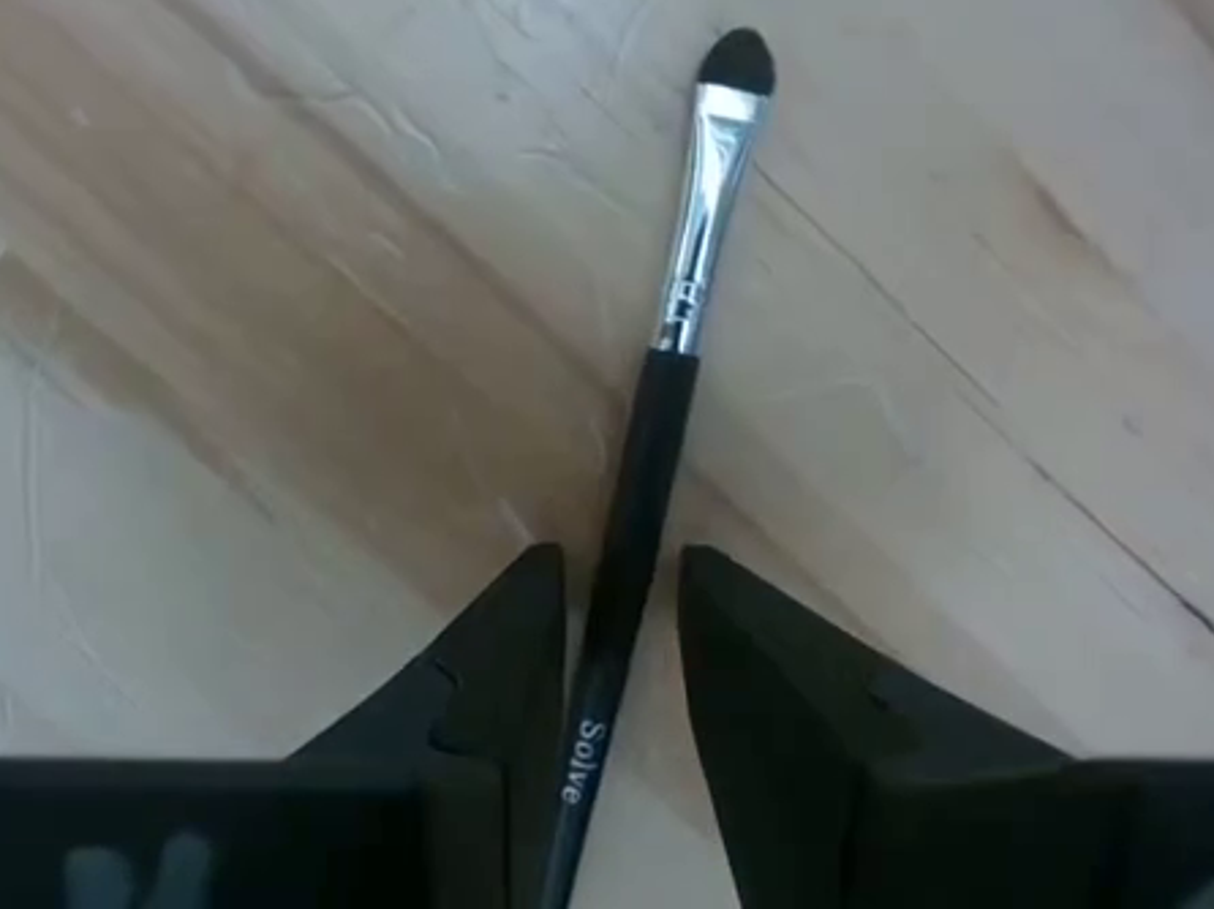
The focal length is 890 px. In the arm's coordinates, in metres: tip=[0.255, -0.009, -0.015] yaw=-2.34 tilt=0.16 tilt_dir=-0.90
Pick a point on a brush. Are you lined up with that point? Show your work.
Brush: pixel (736, 74)
Where the gripper would land: (619, 578)
Offset right in the image ~ 0.012 m
Offset up in the image ~ 0.059 m
Image right, in the arm's axes = (cos(yaw), sin(yaw)) = (cos(-2.34), sin(-2.34)) = (-0.696, -0.718)
Image up, in the arm's axes = (-sin(yaw), cos(yaw)) = (0.718, -0.696)
Move = offset right * image right + offset up * image up = 0.012 * (-0.696, -0.718) + 0.059 * (0.718, -0.696) = (0.034, -0.050) m
Goal = tip + move = (0.255, -0.009) + (0.034, -0.050) = (0.289, -0.059) m
Length of the move = sqrt(0.034**2 + (-0.050)**2) = 0.060 m
Lined up (within 0.02 m)? 0.060 >= 0.02, so no
